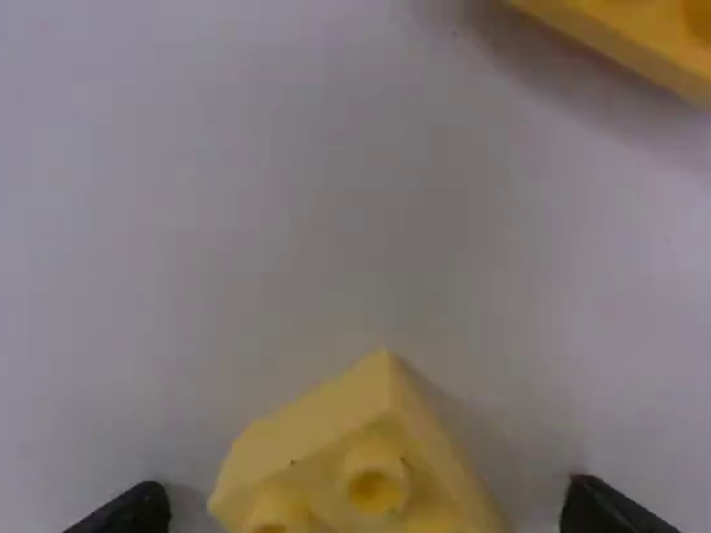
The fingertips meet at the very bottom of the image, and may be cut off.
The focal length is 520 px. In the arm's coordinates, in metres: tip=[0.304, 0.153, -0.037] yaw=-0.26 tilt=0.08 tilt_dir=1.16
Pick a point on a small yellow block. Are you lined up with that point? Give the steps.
Small yellow block: pixel (363, 510)
Where the gripper would land: (368, 507)
Error right in the picture ≈ -0.001 m
Error up in the picture ≈ 0.016 m
Picture right, in the arm's axes = (cos(yaw), sin(yaw)) = (cos(-0.26), sin(-0.26)) = (0.966, -0.257)
Picture up, in the arm's axes = (-sin(yaw), cos(yaw)) = (0.257, 0.966)
Move = error right · picture right + error up · picture up = -0.001 · (0.966, -0.257) + 0.016 · (0.257, 0.966) = (0.003, 0.016) m
Target = tip + move = (0.304, 0.153) + (0.003, 0.016) = (0.307, 0.169) m
Distance to move = √(0.003² + 0.016²) = 0.016 m
Lined up (within 0.02 m)? 0.016 < 0.02, so yes
